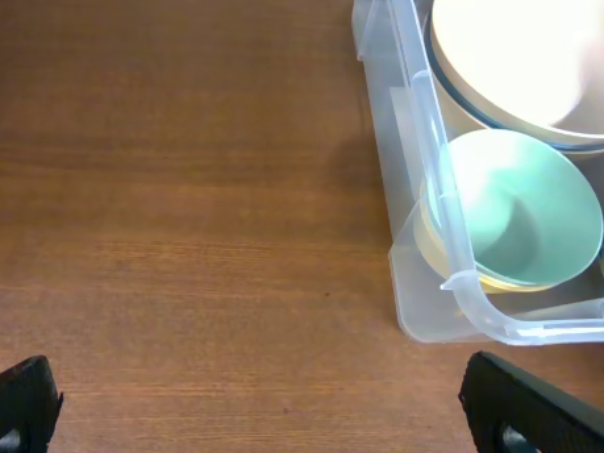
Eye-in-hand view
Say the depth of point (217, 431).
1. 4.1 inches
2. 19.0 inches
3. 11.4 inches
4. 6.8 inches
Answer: 3. 11.4 inches
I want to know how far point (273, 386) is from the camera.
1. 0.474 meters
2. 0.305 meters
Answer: 2. 0.305 meters
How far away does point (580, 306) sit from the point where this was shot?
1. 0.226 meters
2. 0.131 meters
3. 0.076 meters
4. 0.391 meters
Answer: 1. 0.226 meters
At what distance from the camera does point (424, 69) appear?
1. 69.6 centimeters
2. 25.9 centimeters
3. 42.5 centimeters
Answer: 2. 25.9 centimeters
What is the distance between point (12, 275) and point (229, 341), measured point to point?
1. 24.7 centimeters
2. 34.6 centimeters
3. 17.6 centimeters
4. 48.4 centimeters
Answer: 3. 17.6 centimeters
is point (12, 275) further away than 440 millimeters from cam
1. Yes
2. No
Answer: 2. No
